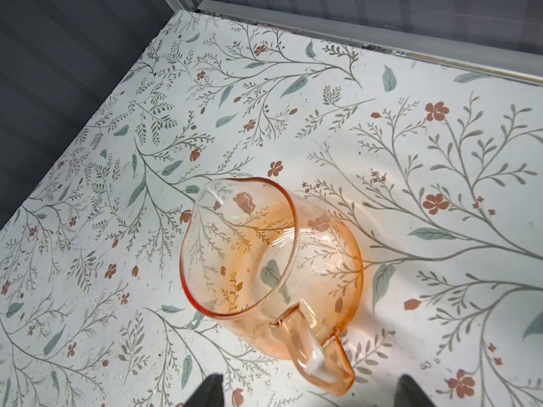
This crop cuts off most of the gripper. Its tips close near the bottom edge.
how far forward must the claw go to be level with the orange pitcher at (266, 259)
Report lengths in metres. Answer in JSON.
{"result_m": 0.151}

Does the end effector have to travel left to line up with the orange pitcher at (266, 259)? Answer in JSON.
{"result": true}

